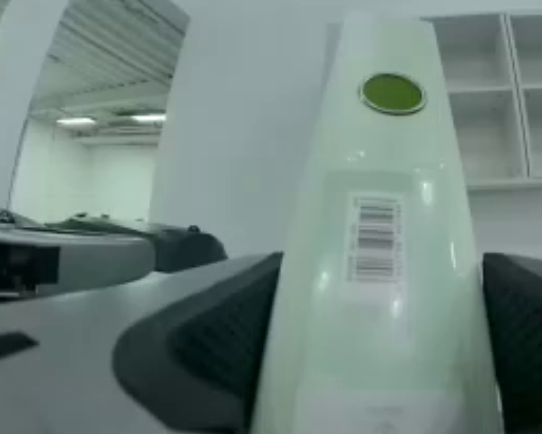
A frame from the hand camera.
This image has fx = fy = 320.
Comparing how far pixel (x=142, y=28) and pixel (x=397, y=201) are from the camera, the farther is pixel (x=142, y=28).
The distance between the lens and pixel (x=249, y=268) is 11.1 centimeters.
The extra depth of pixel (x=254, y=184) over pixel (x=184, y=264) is 40.9 centimeters.
